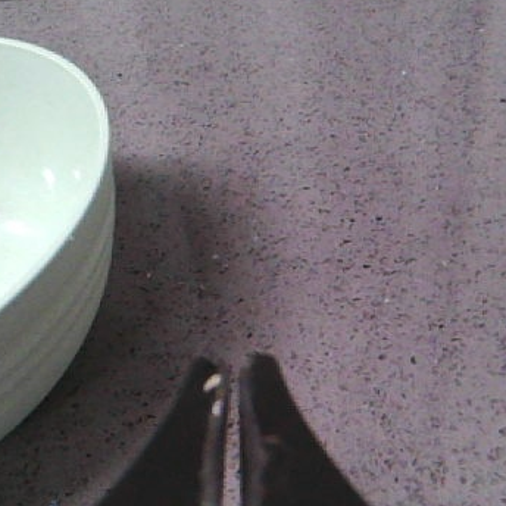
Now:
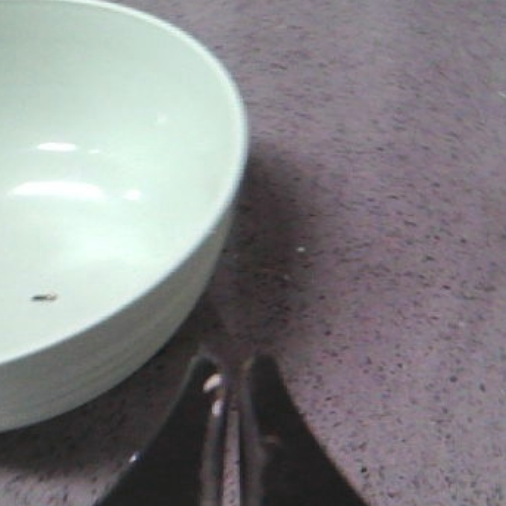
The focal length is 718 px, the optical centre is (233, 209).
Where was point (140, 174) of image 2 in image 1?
[35, 206]
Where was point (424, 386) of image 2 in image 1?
[353, 370]
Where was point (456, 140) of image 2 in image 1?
[363, 123]
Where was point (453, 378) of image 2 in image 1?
[382, 356]
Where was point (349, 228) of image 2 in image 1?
[263, 226]
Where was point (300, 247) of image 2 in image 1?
[215, 254]
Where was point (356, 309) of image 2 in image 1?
[277, 304]
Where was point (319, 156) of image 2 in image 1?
[228, 161]
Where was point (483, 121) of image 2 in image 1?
[388, 100]
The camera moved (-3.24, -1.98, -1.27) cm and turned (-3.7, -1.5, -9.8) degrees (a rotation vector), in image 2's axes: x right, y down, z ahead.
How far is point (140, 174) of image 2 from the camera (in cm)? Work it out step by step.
In image 1: (35, 206)
Lens distortion: small
With the camera's turn undone = (35, 206) rotated by (3.7, 1.5, 9.8) degrees = (62, 128)
Shift in x = 62 - 140 = -78 px
Pixels from centre = 62 - 233 = -171 px
Depth = (focal length · move right - pixels from centre · move ahead) / shift = (718 · (-3.24) - (-171) · (-1.27)) / (-78) = (-2326.32 - 217.17) / (-78) = -2543.49 / (-78) = 32.6 cm
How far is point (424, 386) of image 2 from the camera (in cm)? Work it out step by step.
In image 1: (353, 370)
Lens distortion: small
With the camera's turn undone = (353, 370) rotated by (3.7, 1.5, 9.8) degrees = (346, 342)
Shift in x = 346 - 424 = -78 px
Pixels from centre = 346 - 233 = 113 px
Depth = (focal length · move right - pixels from centre · move ahead) / shift = (718 · (-3.24) - 113 · (-1.27)) / (-78) = (-2326.32 - (-143.51)) / (-78) = -2182.81 / (-78) = 28.0 cm
